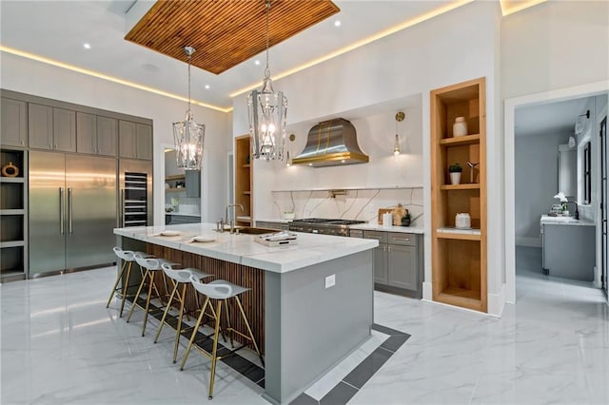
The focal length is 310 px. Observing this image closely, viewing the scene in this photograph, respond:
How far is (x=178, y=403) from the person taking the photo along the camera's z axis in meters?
1.96

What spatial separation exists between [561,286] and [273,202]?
4.87 metres

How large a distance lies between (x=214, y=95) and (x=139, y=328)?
16.6 ft

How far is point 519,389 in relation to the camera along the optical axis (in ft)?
6.88

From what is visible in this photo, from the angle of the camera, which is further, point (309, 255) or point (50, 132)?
point (50, 132)

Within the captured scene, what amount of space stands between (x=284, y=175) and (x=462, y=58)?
3669 millimetres

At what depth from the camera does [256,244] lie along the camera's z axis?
8.58 ft

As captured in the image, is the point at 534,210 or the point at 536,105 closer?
the point at 536,105

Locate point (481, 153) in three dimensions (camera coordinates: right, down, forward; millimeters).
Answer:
(1964, -542, 3443)

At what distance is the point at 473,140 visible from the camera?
3615mm

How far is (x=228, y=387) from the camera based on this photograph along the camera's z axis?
7.03 feet

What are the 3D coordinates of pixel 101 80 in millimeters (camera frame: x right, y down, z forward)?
(-3714, -2235, 5688)

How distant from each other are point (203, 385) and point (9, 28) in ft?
17.0

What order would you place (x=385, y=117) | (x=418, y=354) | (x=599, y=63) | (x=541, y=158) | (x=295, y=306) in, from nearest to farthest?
1. (x=295, y=306)
2. (x=418, y=354)
3. (x=599, y=63)
4. (x=385, y=117)
5. (x=541, y=158)

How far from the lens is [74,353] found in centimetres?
262

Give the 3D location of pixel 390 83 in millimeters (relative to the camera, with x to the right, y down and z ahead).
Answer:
(1153, -1598, 4164)

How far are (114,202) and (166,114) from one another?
2.15 m

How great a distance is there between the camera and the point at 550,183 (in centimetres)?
782

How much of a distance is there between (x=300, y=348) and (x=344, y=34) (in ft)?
12.9

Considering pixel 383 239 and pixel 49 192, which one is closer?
pixel 383 239

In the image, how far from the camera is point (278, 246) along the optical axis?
248cm

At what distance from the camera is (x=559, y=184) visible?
7602mm

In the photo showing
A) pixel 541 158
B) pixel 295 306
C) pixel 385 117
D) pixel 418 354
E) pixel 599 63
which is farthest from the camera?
pixel 541 158
